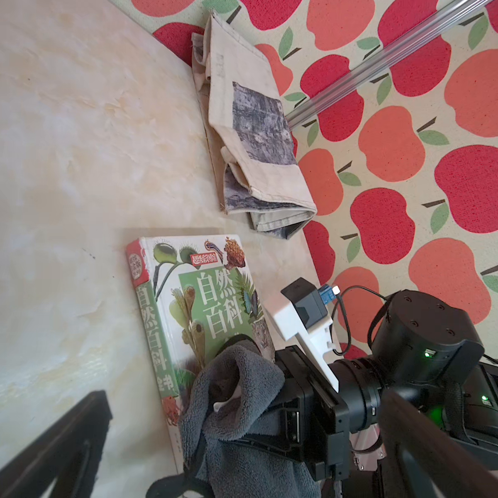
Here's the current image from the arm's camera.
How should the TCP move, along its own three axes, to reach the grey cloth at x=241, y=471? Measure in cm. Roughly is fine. left: 0 / down: 16 / forward: 6
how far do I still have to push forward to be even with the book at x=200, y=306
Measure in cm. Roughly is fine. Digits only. 18
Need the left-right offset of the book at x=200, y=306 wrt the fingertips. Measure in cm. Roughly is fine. left: 5
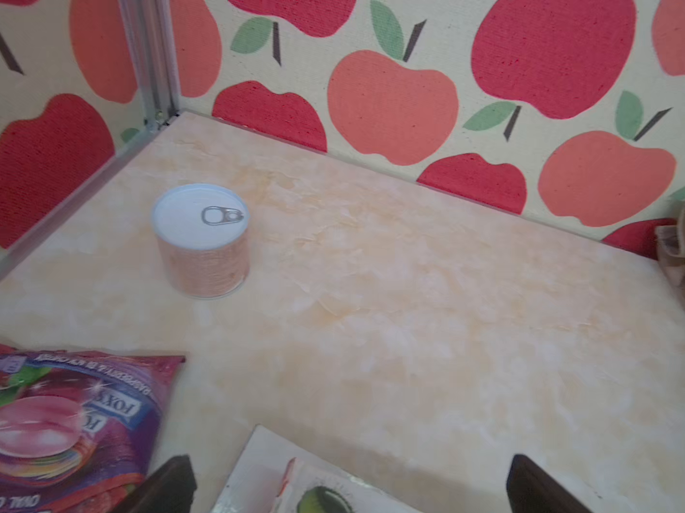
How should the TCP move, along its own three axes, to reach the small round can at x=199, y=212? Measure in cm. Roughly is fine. left: 13 / up: 2 / forward: 21
